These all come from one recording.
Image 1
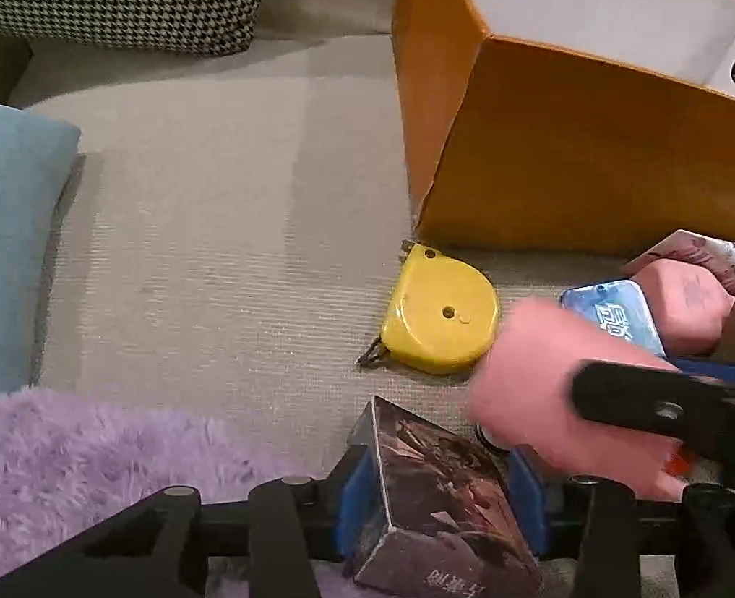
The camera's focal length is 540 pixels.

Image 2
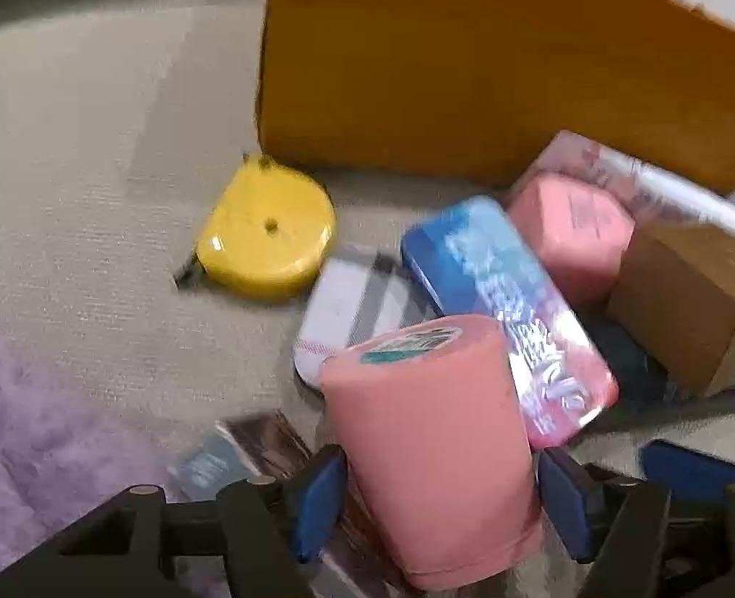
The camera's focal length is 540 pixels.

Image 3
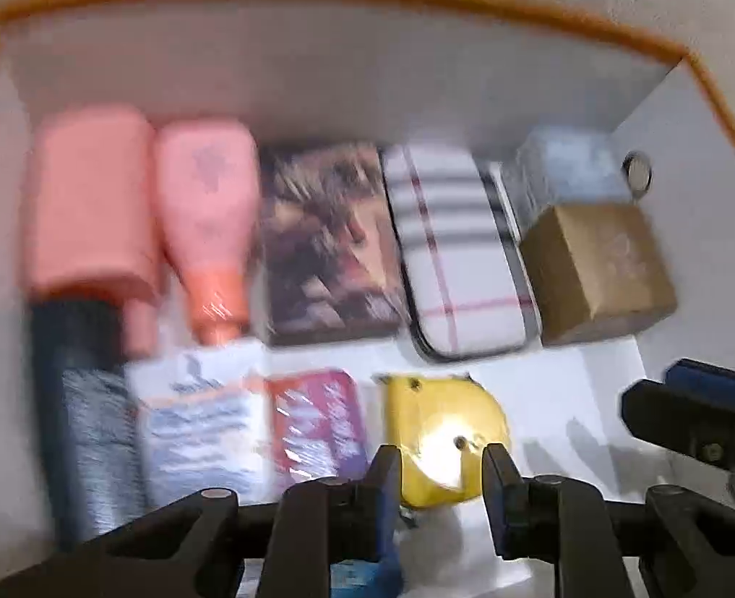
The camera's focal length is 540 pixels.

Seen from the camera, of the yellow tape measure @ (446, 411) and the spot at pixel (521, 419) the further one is the spot at pixel (521, 419).
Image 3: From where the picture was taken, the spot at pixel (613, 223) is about 0.24 m away.
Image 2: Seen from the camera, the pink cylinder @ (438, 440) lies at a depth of 0.12 m.
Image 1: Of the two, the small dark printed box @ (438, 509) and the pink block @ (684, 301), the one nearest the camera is the small dark printed box.
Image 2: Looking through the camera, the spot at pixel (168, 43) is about 0.27 m away.
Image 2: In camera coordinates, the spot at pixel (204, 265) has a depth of 0.20 m.
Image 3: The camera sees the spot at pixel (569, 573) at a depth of 0.06 m.
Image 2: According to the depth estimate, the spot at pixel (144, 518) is 0.08 m from the camera.
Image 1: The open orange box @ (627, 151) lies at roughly 0.20 m from the camera.
